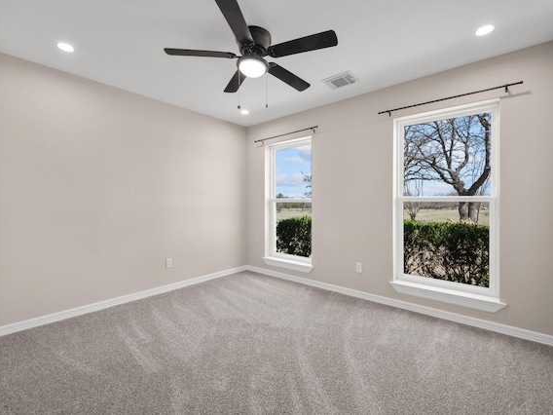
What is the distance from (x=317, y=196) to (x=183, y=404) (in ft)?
9.68

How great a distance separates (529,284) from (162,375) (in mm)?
3190

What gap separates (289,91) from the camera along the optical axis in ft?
11.4

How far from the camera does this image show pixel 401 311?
10.5 feet

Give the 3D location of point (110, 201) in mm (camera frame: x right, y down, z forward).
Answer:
(-1956, -74, 3345)

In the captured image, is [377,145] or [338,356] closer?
[338,356]

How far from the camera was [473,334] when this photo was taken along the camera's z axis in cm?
264

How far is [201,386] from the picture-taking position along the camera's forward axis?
1.94 meters

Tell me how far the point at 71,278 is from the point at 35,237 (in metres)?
0.55

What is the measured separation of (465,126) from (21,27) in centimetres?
419

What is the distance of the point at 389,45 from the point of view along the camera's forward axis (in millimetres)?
2535

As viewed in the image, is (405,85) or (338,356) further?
(405,85)

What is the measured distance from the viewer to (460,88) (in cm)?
289

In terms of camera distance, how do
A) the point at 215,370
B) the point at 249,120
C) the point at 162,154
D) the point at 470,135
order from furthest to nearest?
the point at 249,120 → the point at 162,154 → the point at 470,135 → the point at 215,370

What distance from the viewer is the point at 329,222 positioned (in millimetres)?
3955

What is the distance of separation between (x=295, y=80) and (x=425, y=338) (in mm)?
2597

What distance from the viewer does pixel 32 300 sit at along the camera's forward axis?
281 cm

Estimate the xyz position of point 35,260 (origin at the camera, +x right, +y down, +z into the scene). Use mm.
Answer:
(-2400, 530, 2827)

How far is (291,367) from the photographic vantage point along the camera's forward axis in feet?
7.03

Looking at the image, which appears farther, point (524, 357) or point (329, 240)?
point (329, 240)

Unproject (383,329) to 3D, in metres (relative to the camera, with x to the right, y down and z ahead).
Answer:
(1.04, 1.19, 2.75)

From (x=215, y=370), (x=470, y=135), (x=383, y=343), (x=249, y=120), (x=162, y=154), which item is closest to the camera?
(x=215, y=370)

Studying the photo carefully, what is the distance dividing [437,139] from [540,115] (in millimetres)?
888
